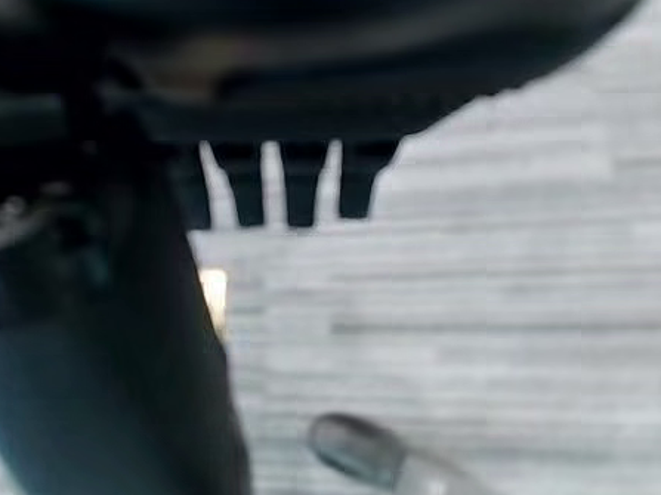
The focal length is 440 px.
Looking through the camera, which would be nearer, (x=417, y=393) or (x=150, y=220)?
(x=150, y=220)

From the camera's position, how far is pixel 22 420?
0.072m

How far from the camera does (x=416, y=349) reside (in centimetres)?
61.3

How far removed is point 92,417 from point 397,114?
71 mm

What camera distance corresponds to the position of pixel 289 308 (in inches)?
25.19

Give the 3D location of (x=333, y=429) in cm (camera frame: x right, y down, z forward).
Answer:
(0.2, 23.4, 58.9)

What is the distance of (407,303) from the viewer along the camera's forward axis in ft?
2.053

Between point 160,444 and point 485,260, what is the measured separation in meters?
0.598

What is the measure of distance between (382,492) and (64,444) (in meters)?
0.582

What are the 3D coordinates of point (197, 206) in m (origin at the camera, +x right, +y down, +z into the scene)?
(-0.038, -0.012, 0.122)

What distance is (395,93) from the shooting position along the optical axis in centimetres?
6.3

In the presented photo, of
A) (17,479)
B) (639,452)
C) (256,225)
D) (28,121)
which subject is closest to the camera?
(28,121)

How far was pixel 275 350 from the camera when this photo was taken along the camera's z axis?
2.066ft

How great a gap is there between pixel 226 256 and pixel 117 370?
0.612 metres

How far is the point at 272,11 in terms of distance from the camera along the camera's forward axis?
0.048 meters

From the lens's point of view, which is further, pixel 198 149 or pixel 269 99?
pixel 198 149

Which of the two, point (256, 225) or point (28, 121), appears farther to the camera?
point (256, 225)

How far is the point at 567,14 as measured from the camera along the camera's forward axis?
5.4cm

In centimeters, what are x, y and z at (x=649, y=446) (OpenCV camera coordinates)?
(38.1, 23.8, 57.7)

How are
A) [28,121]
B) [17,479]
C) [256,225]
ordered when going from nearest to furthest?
[28,121], [17,479], [256,225]

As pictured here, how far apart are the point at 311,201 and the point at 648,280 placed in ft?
2.062

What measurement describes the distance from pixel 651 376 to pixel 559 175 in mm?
276

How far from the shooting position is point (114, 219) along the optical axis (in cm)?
6.4
